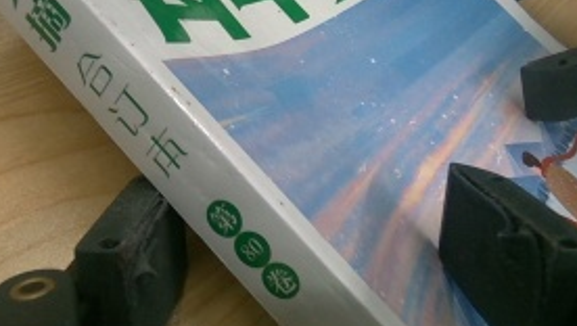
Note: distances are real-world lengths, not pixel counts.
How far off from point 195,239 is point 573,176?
12.2 centimetres

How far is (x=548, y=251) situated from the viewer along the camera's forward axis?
6.5cm

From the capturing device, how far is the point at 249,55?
0.101 m

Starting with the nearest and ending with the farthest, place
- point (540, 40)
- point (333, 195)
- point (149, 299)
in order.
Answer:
point (149, 299)
point (333, 195)
point (540, 40)

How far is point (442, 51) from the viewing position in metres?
0.153

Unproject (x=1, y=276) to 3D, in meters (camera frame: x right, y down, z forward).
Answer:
(-0.058, 0.023, 0.088)

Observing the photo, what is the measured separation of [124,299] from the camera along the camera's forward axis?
2.49 inches

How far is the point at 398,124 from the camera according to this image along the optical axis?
116 mm

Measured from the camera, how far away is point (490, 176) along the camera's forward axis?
0.281 ft

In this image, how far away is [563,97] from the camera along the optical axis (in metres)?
0.143

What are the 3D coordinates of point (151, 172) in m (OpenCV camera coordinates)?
(-0.024, 0.002, 0.077)

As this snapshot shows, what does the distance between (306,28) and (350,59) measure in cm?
1.4

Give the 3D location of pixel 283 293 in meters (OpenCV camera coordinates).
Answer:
(-0.001, 0.021, 0.074)

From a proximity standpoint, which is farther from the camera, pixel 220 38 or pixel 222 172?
pixel 220 38

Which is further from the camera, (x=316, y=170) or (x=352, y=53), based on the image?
(x=352, y=53)

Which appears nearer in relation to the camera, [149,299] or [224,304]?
[149,299]

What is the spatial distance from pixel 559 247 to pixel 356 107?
0.057 m

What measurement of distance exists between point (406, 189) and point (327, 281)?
4.0 cm

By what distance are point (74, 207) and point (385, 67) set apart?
89 mm

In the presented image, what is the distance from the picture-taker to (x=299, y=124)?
0.098 metres

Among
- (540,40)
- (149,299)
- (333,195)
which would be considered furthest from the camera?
(540,40)

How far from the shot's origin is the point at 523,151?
0.143m

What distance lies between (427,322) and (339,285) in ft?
0.082
